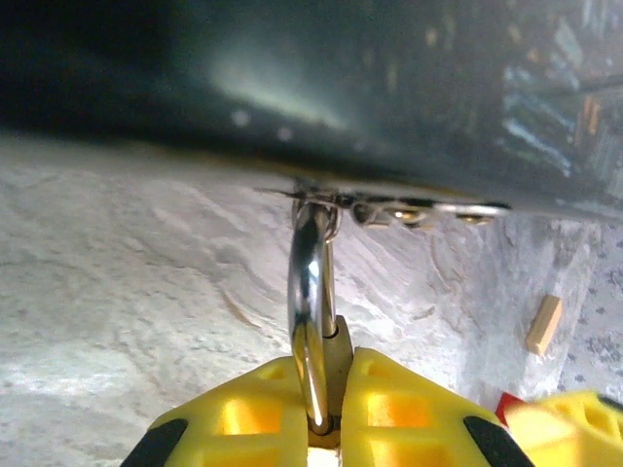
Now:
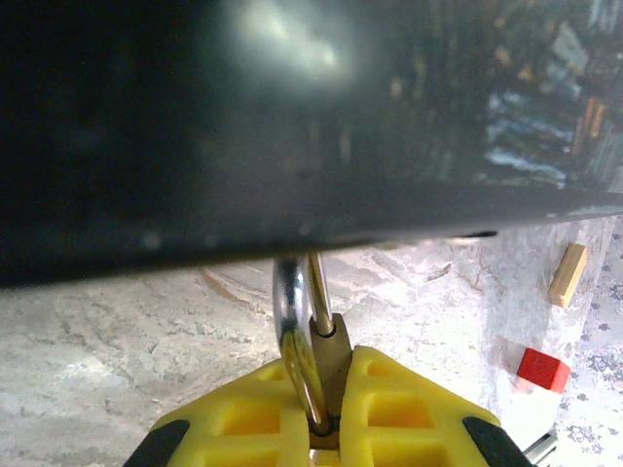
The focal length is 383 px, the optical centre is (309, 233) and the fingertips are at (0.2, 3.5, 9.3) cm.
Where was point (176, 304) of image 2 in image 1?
[202, 323]
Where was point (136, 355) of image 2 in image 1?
[166, 365]
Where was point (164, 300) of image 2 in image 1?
[193, 319]
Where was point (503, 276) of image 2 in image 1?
[483, 321]
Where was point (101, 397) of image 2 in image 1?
[134, 399]
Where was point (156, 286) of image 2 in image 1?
[188, 307]
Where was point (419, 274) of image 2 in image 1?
[405, 314]
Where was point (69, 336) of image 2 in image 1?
[117, 344]
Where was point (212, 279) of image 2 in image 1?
[233, 305]
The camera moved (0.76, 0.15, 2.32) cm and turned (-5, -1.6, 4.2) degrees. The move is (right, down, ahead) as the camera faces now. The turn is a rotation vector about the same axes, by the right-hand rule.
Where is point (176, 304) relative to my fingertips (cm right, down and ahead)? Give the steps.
In image 1: (202, 323)
Lens distortion: small
Without the rotation = (202, 323) rotated by (5, 1.6, -4.2) degrees = (221, 295)
Disparity in x = 221 − 176 = 45 px
Pixels from centre = 221 − 309 = -88 px
Depth = (focal length × move right − pixels from centre × move ahead) / disparity = (383 × 0.76 − (-88) × 2.32) / 45 = (291.08 − (-204.16)) / 45 = 495.24 / 45 = 11.0 cm
Right of the camera = (x − centre x) × depth / focal length = (176 − 309) × 11.0 / 383 = -3.8 cm
Down from the camera = (y − centre y) × depth / focal length = (304 − 233) × 11.0 / 383 = 2.0 cm
Offset = (right, down, depth) − fingertips = (-3.8, 2.0, 11.0) − (0.2, 3.5, 9.3) = (-4.0, -1.5, 1.7) cm
Is that point where the fingertips would close? no
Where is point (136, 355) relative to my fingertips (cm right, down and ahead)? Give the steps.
In image 1: (166, 365)
Lens distortion: small
Without the rotation = (166, 365) rotated by (5, 1.6, -4.2) degrees = (190, 337)
Disparity in x = 190 − 136 = 54 px
Pixels from centre = 190 − 309 = -119 px
Depth = (focal length × move right − pixels from centre × move ahead) / disparity = (383 × 0.76 − (-119) × 2.32) / 54 = (291.08 − (-276.08)) / 54 = 567.16 / 54 = 10.5 cm
Right of the camera = (x − centre x) × depth / focal length = (136 − 309) × 10.5 / 383 = -4.7 cm
Down from the camera = (y − centre y) × depth / focal length = (355 − 233) × 10.5 / 383 = 3.3 cm
Offset = (right, down, depth) − fingertips = (-4.7, 3.3, 10.5) − (0.2, 3.5, 9.3) = (-4.9, -0.2, 1.2) cm
Is that point where the fingertips would close? maybe
